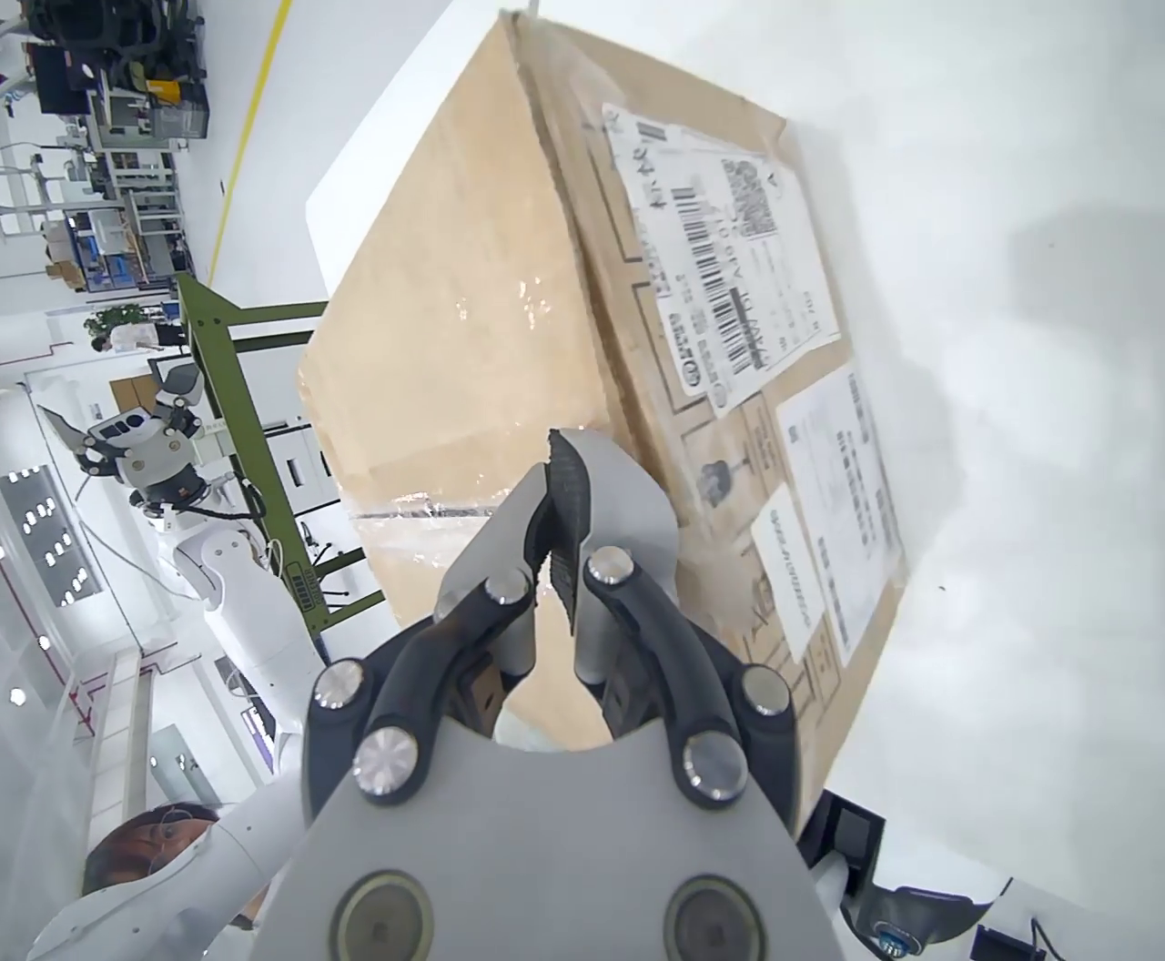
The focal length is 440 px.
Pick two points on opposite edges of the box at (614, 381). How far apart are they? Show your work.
Physical size ≈ 27.1 cm
Edge pixels: (355, 257), (893, 515)
Apparent size = √((893 - 355)² + (515 - 257)²) = 597 px
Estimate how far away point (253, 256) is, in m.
3.051
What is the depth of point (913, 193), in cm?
16.1
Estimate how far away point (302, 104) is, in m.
1.861
